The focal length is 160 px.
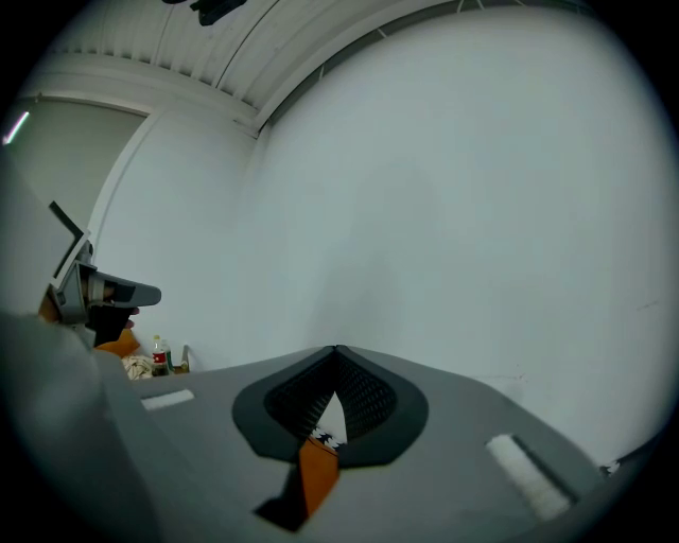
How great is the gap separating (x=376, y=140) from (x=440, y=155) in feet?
0.725

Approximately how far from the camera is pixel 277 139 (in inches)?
39.78

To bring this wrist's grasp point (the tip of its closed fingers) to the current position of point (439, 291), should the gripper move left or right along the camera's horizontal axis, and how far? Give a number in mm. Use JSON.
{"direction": "right", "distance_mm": 202}

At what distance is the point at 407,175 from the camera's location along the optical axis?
1.123 feet

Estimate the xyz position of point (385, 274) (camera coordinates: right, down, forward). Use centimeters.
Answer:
(10.7, 1.2, 35.7)

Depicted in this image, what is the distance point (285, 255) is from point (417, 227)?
19.29 inches

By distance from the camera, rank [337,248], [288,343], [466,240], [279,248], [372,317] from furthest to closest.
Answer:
[279,248]
[288,343]
[337,248]
[372,317]
[466,240]

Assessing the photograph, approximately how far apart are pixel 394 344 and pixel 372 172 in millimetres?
449

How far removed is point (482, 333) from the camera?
0.705 feet

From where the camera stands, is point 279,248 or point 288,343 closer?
point 288,343

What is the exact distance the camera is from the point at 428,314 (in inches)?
11.27

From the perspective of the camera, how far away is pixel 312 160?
622mm

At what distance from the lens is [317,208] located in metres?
0.542

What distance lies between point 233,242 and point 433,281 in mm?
1210

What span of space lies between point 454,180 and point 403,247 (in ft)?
0.607

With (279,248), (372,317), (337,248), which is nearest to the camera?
(372,317)

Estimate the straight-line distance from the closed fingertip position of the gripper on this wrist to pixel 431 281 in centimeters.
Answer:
26.6

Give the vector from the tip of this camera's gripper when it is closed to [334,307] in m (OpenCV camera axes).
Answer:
(-0.004, 0.053, 0.333)

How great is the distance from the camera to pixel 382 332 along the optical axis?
34.2cm

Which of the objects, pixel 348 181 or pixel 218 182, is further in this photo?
pixel 218 182

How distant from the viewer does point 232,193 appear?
103.9 cm

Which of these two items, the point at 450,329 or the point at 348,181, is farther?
the point at 348,181

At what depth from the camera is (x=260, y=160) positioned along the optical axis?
112.2cm

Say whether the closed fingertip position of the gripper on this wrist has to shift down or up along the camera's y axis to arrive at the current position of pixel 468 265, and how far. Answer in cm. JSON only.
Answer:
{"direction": "up", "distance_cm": 5.9}

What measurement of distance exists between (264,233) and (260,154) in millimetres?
930

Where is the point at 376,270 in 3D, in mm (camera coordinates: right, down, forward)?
(89, 4, 374)

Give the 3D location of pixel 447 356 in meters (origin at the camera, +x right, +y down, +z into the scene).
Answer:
(0.206, 0.167, 0.248)
